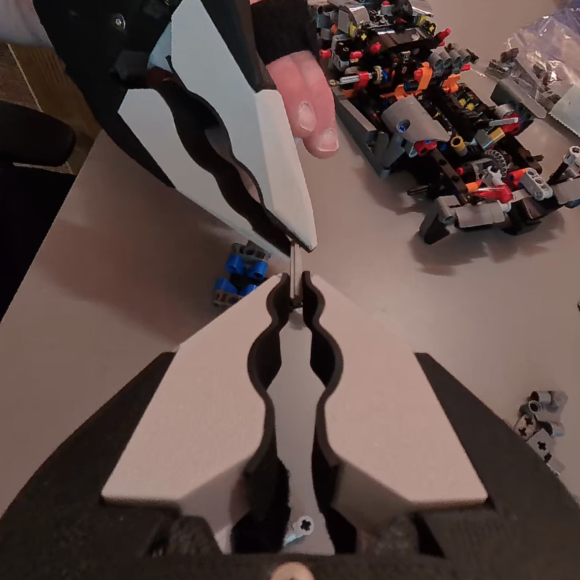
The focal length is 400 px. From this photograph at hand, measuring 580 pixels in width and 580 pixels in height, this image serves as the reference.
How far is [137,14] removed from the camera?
159 millimetres

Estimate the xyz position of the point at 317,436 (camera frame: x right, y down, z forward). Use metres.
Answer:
(0.005, 0.028, 0.074)

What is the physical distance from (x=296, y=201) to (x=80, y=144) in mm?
731

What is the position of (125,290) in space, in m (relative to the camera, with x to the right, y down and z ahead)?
(-0.095, 0.002, 0.233)

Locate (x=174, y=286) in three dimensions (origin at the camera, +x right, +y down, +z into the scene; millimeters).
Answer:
(-68, 0, 237)

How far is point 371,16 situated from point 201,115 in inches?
9.67

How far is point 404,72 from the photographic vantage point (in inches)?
12.33

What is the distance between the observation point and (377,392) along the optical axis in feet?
0.268

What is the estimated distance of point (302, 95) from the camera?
0.170m

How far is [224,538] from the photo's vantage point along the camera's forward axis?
7.0 cm

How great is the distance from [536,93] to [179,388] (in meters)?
0.412

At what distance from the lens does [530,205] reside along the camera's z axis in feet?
0.836

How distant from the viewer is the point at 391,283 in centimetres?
25.2

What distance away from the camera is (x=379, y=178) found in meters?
0.301

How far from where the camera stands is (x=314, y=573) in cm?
4.9
